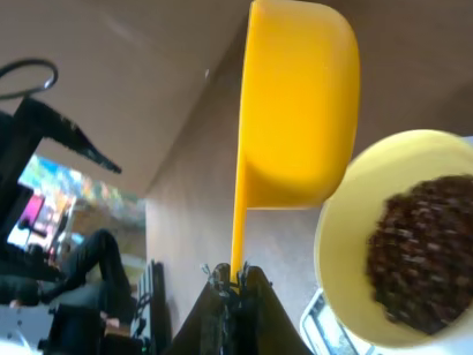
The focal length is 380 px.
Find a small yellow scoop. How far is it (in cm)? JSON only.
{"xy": [301, 59], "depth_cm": 9.8}
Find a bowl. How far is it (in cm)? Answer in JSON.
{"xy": [414, 157], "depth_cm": 23.2}
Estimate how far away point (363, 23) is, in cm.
46.7
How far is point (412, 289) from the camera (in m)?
0.22
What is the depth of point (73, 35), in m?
0.85
